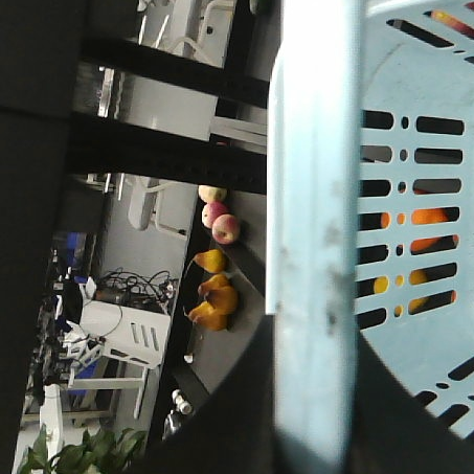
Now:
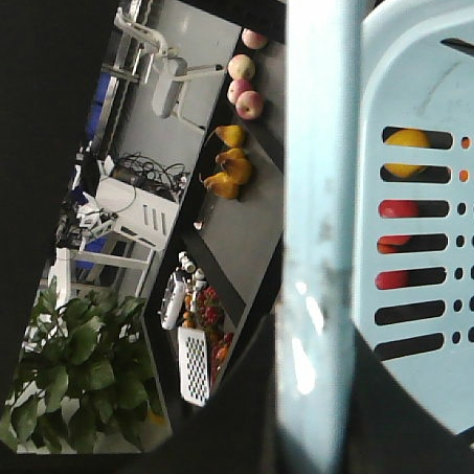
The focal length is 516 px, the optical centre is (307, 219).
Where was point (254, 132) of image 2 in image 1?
[234, 257]
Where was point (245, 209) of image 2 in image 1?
[236, 339]
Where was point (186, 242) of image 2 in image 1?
[178, 379]
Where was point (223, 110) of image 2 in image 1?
[200, 234]
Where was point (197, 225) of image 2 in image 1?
[187, 358]
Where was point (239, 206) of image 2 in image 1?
[229, 336]
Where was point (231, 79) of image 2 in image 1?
[204, 202]
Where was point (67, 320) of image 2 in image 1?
[62, 473]
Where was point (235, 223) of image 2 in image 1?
[228, 355]
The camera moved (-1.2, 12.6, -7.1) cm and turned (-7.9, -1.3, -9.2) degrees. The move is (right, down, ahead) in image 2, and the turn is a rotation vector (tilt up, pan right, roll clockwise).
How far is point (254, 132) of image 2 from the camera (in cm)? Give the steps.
Same point in image 1: (234, 257)
Lens distortion: small
Corrected for the turn = (234, 257) rotated by (7.9, 1.3, 9.2) degrees = (246, 175)
Disparity in y = 175 - 132 = 43 px
Pixels from centre = 175 - 219 = -44 px
Depth = (focal length * move down - pixels from centre * move ahead) / disparity = (516 * 12.6 - (-44) * (-7.1)) / 43 = (6501.6 - 312.4) / 43 = 6189.2 / 43 = 143.9 cm
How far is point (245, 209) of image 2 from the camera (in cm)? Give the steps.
Same point in image 1: (236, 339)
Lens distortion: small
Corrected for the turn = (236, 339) rotated by (7.9, 1.3, 9.2) degrees = (237, 254)
Disparity in y = 254 - 209 = 45 px
Pixels from centre = 254 - 219 = 35 px
Depth = (focal length * move down - pixels from centre * move ahead) / disparity = (516 * 12.6 - 35 * (-7.1)) / 45 = (6501.6 - (-248.5)) / 45 = 6750.1 / 45 = 150.0 cm
